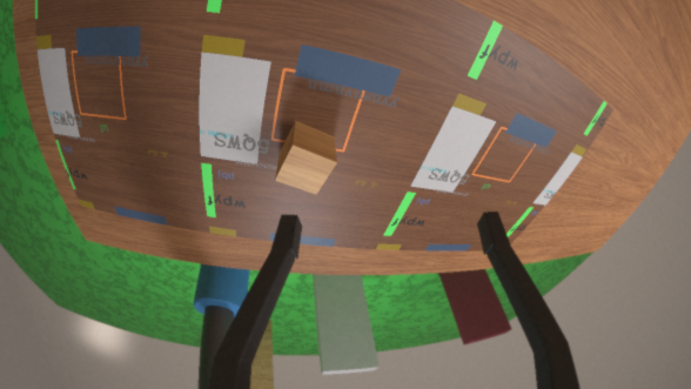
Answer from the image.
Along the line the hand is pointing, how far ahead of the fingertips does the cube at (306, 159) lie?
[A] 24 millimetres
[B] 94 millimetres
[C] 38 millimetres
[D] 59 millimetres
[D]
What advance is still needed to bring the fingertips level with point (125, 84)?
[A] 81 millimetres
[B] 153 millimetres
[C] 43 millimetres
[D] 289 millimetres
[A]
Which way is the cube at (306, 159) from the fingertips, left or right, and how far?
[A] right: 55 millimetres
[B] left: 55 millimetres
[B]
